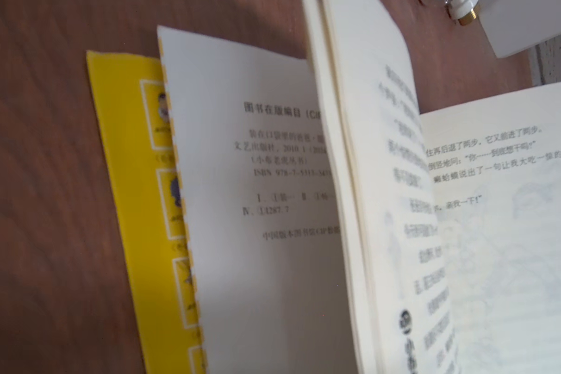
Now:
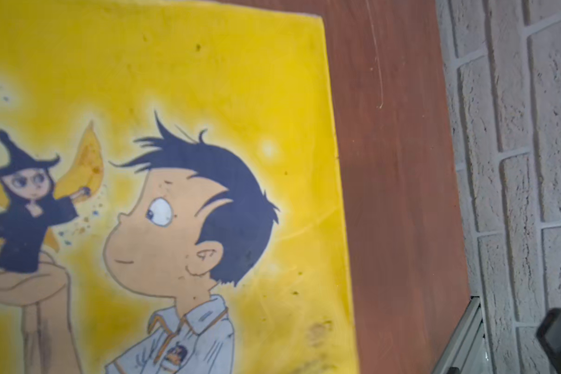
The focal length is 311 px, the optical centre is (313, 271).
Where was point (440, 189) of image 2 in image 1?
hidden
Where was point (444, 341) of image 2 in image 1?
hidden
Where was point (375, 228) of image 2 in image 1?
hidden
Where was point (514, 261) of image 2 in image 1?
out of view
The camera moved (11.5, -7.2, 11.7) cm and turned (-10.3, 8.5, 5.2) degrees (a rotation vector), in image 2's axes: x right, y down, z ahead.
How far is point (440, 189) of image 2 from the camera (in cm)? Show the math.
Same point in image 1: hidden, so can't triangulate
Estimated depth ≈ 41.6 cm
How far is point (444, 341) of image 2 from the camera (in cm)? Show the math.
Same point in image 1: hidden, so can't triangulate
Estimated depth ≈ 41.3 cm
